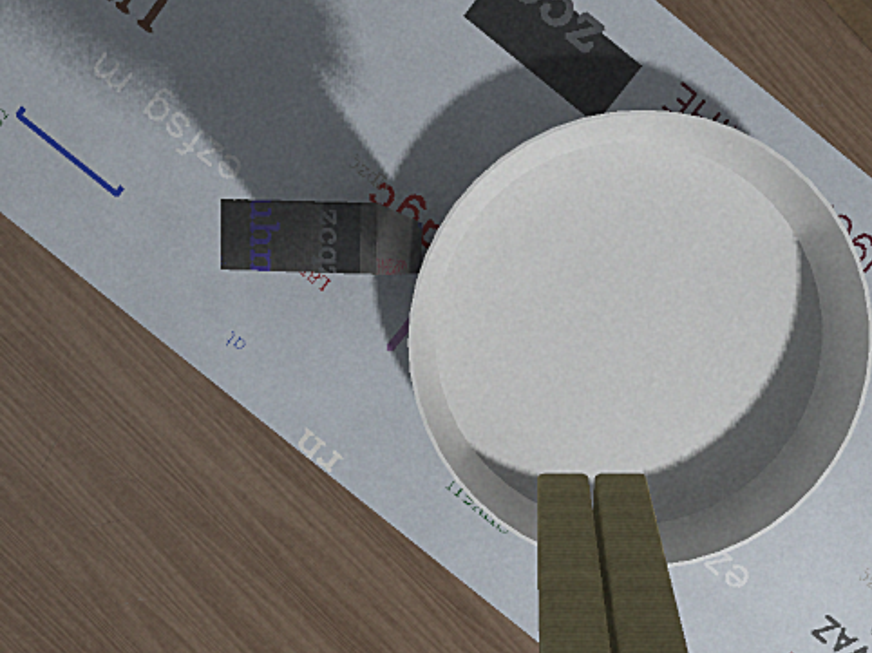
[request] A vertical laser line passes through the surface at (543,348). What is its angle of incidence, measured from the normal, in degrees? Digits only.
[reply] 0
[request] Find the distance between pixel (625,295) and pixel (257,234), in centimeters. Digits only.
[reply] 12.8
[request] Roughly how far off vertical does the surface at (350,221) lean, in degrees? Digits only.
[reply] 90
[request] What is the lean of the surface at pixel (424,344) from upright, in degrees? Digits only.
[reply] 7
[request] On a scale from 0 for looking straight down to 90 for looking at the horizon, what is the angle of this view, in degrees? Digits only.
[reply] 9
